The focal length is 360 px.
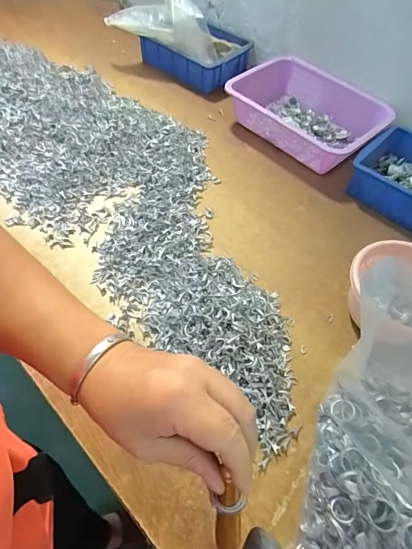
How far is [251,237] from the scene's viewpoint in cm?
64.0

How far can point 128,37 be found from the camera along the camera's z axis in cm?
97.7

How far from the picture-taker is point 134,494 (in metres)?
0.409

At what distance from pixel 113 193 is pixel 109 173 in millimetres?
49

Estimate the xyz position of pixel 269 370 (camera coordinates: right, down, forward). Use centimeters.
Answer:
(8.2, 12.5, 47.5)

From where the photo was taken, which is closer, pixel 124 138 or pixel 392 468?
pixel 392 468

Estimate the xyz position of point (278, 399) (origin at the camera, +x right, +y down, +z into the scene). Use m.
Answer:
(0.093, 0.161, 0.468)

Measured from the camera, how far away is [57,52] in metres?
1.170

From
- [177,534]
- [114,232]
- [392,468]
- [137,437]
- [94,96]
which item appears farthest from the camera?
[94,96]

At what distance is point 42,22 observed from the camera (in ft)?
3.634

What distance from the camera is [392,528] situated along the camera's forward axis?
0.325 metres

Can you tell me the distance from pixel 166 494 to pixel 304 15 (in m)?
0.903

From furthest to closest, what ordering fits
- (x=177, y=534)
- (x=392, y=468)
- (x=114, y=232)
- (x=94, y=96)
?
(x=94, y=96)
(x=114, y=232)
(x=177, y=534)
(x=392, y=468)

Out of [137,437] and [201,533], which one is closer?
[137,437]

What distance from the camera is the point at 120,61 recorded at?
1.045 meters

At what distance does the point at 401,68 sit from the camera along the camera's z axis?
2.434 feet

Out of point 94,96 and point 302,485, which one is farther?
point 94,96

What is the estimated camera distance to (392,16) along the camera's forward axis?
27.04 inches

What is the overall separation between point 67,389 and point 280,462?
0.303m

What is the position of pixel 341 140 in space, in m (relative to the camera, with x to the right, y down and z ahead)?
(0.290, -0.287, 0.779)

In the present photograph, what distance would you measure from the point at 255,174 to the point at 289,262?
204 mm

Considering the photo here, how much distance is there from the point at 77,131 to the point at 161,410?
2.317 feet

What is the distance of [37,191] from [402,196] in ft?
2.152
